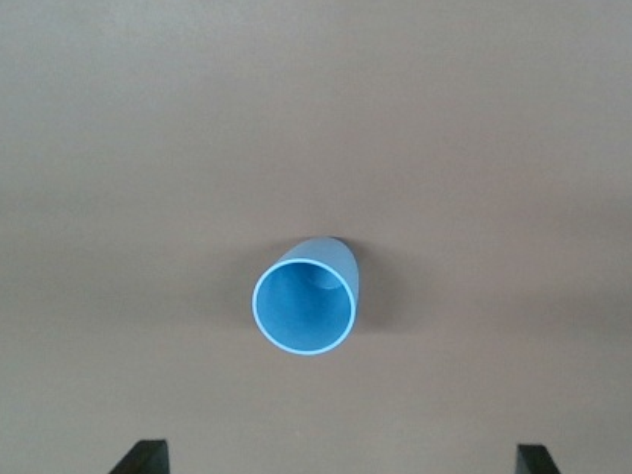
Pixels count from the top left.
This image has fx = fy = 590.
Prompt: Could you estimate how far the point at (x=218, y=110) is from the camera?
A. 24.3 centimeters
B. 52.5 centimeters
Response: B

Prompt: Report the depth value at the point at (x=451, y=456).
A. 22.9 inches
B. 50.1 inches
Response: A

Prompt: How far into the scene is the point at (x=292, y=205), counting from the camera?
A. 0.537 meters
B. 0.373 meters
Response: A

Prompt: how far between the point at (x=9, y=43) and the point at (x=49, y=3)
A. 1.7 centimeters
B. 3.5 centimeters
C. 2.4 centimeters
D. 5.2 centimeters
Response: D

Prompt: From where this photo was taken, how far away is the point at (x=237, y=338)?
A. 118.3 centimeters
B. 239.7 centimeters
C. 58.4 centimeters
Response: C

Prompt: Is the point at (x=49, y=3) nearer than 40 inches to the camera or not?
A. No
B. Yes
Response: B

